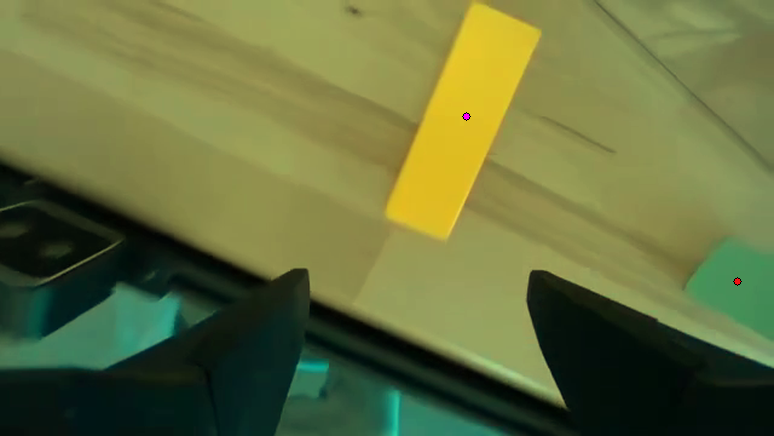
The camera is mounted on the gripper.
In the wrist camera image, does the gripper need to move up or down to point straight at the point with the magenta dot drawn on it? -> Up.
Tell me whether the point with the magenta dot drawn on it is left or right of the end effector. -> Right.
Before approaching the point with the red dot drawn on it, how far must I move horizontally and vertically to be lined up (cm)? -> Right: 15.2 cm; down: 3.6 cm.
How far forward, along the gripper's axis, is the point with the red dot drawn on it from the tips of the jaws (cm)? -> 6.0 cm.
